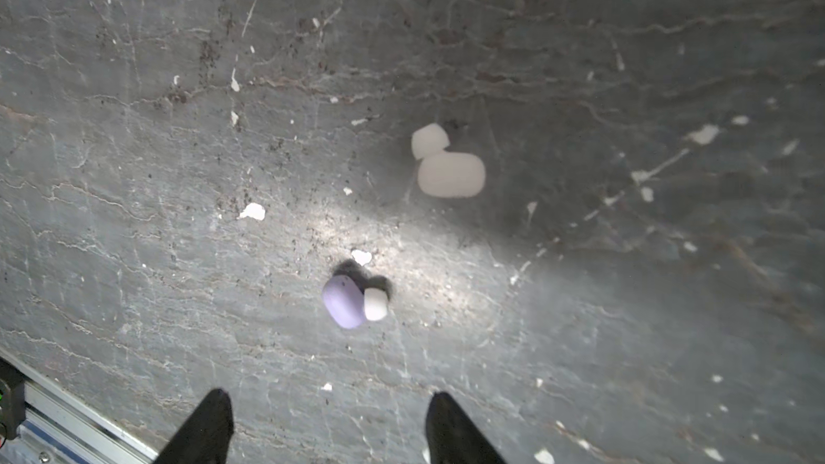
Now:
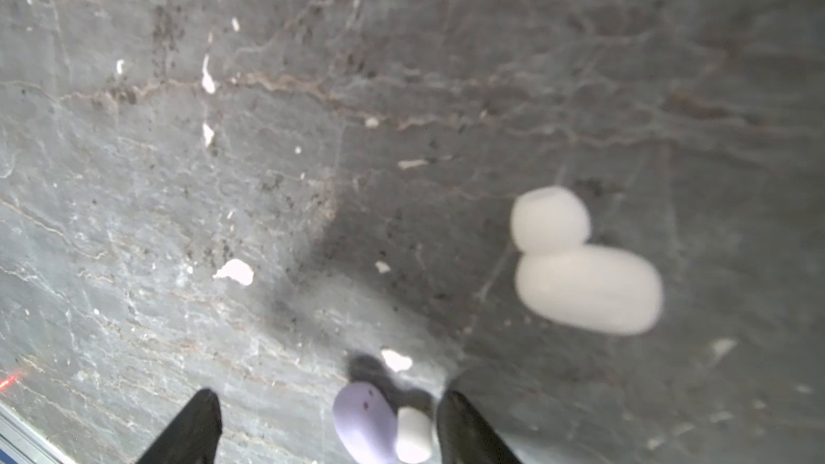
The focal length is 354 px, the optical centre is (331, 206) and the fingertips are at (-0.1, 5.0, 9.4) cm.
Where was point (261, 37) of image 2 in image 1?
[268, 55]
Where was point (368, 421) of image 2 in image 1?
[344, 294]
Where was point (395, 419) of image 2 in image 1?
[363, 294]
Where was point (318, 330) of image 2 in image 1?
[310, 245]
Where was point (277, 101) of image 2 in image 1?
[278, 93]
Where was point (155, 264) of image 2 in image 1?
[194, 217]
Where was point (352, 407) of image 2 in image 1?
[334, 286]
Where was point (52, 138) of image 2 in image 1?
[121, 133]
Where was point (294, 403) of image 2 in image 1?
[296, 309]
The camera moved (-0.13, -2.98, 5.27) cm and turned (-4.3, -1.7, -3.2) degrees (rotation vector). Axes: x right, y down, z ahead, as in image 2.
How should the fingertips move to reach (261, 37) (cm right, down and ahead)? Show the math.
Match in image 1: (268, 55)
Lens distortion: small
Without the rotation = (268, 55) rotated by (4.3, 1.7, 3.2) degrees = (286, 20)
Shift in x = 286 − 261 = 25 px
Pixels from centre = 286 − 331 = -45 px
Depth = (focal length × move right − pixels from centre × move ahead) / shift = (354 × (-0.13) − (-45) × 5.27) / 25 = (-46.02 − (-237.15)) / 25 = 191.13 / 25 = 7.6 cm
Right of the camera ≈ -1.5 cm
Down from the camera ≈ -3.4 cm
From the fingertips = (right, down, depth) − fingertips = (-1.5, -3.4, 7.6) − (-0.1, 5.0, 9.4) = (-1.4, -8.4, -1.8) cm
Between the fingers? no
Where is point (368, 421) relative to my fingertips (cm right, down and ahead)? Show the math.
Match in image 1: (344, 294)
Lens distortion: small
Without the rotation = (344, 294) rotated by (4.3, 1.7, 3.2) degrees = (350, 267)
Shift in y = 267 − 421 = -154 px
Pixels from centre = 267 − 206 = 61 px
Depth = (focal length × move down − pixels from centre × move ahead) / shift = (354 × (-2.98) − 61 × 5.27) / (-154) = (-1054.92 − 321.47) / (-154) = -1376.39 / (-154) = 8.9 cm
Right of the camera ≈ 1.0 cm
Down from the camera ≈ 5.1 cm
From the fingertips = (right, down, depth) − fingertips = (1.0, 5.1, 8.9) − (-0.1, 5.0, 9.4) = (1.1, 0.1, -0.5) cm
Between the fingers? yes
